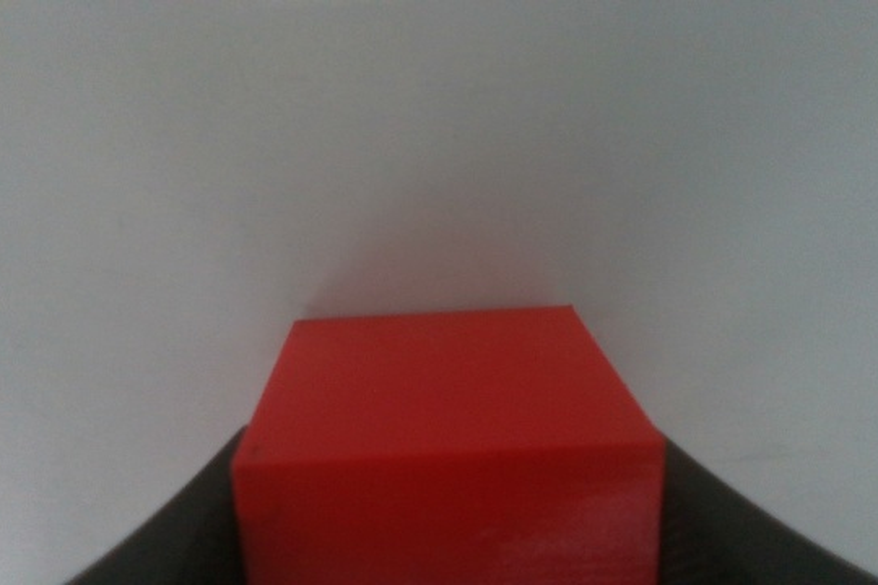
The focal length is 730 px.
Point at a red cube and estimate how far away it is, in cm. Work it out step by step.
Location: (447, 463)
Edges: (239, 446), (662, 446)
Apparent span = 662 − 239 = 423 px
Real span ≈ 5.4 cm
Distance = focal length × real span ÷ apparent span = 730 × 5.4 ÷ 423 = 9.3 cm
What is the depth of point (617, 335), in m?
0.144
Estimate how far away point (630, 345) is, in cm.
14.5
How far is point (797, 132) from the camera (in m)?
0.134
